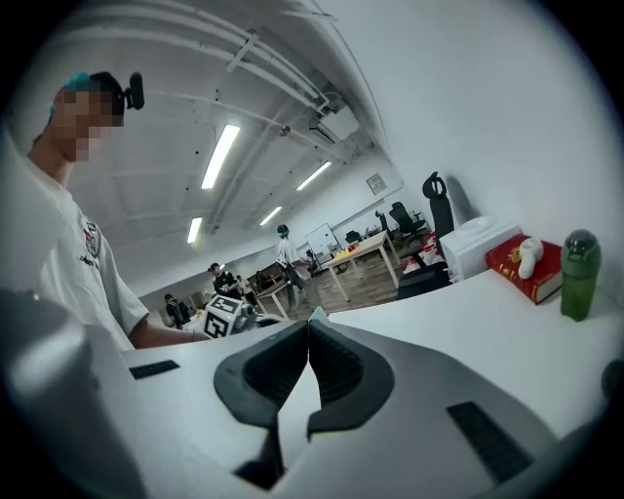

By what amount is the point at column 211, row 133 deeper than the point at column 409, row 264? about 0.45 m
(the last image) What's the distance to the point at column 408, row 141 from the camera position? about 1.15 m
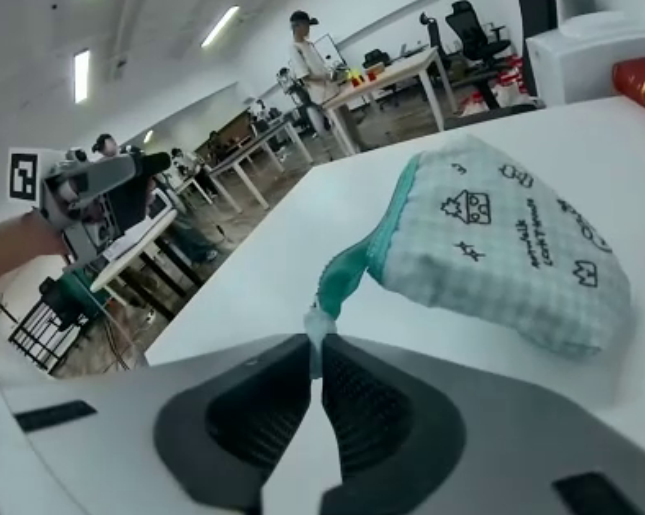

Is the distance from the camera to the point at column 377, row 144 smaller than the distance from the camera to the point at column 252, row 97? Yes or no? yes
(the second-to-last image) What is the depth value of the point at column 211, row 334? about 0.26 m
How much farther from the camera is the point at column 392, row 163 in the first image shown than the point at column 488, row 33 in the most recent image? 1.10 m
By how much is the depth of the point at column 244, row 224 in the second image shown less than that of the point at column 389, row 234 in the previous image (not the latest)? 0.59 m
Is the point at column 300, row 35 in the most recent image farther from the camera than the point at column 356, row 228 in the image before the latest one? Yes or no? no
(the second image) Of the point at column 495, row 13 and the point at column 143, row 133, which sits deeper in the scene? the point at column 143, row 133
